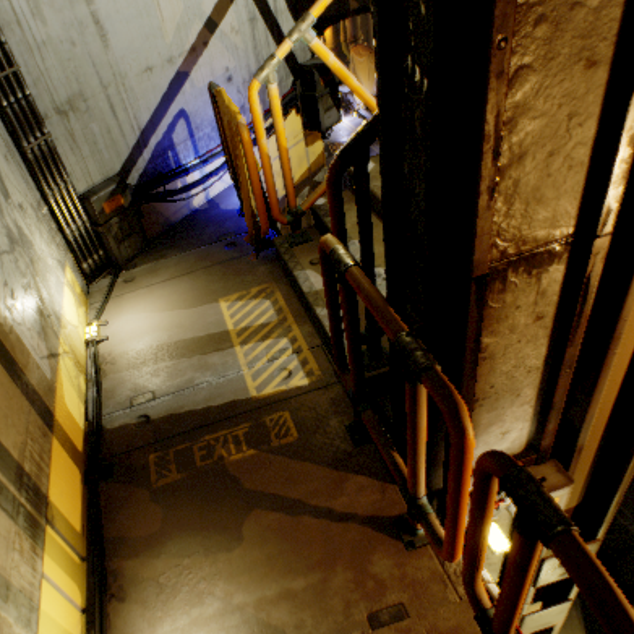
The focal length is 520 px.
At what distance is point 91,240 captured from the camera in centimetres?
502

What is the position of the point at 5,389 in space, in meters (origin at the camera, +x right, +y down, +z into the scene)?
(-1.67, 0.39, 2.56)

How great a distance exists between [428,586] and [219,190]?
200 inches

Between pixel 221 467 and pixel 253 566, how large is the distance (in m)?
0.70

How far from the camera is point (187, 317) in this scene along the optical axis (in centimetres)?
452

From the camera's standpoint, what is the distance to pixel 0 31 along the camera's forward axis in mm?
3865

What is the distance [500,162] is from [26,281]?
309cm

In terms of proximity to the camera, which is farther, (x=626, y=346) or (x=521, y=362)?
(x=626, y=346)

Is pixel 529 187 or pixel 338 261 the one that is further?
pixel 338 261

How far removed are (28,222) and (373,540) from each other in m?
3.42

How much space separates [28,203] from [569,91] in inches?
154

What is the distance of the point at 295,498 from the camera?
304cm

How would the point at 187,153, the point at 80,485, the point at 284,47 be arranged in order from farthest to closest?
the point at 187,153
the point at 284,47
the point at 80,485

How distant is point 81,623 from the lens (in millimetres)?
2566

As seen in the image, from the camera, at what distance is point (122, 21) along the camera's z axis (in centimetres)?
475

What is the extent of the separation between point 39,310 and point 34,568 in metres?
1.87

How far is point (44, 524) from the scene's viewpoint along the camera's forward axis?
2.51m

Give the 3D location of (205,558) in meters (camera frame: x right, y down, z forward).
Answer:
(-0.64, 1.36, 2.80)

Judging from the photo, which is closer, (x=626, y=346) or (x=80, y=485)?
(x=626, y=346)

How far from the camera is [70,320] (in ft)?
13.7

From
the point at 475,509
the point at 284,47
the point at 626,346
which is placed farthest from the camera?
the point at 284,47

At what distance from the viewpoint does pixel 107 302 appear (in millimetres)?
4817

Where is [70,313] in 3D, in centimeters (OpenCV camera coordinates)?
(-214, -3, 423)
